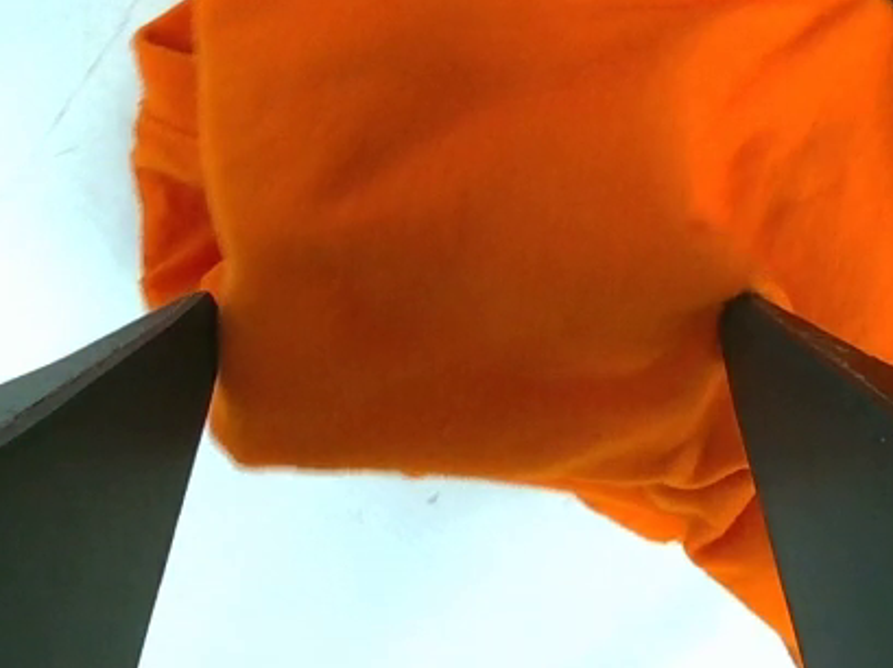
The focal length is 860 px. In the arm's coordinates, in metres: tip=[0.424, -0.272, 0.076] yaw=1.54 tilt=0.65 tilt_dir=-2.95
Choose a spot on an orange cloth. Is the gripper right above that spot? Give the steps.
Orange cloth: at (538, 68)
Where the gripper would land: (466, 312)
Offset right in the picture ≈ 0.012 m
Offset up in the picture ≈ 0.041 m
Picture right, in the arm's axes = (cos(yaw), sin(yaw)) = (cos(1.54), sin(1.54)) = (0.031, 1.000)
Picture up, in the arm's axes = (-sin(yaw), cos(yaw)) = (-1.000, 0.031)
Move = offset right * picture right + offset up * picture up = 0.012 * (0.031, 1.000) + 0.041 * (-1.000, 0.031) = (-0.041, 0.013) m
Target = tip + move = (0.424, -0.272) + (-0.041, 0.013) = (0.383, -0.259) m
Length of the move = sqrt((-0.041)^2 + 0.013^2) = 0.043 m
Lined up (within 0.02 m)? 0.043 >= 0.02, so no
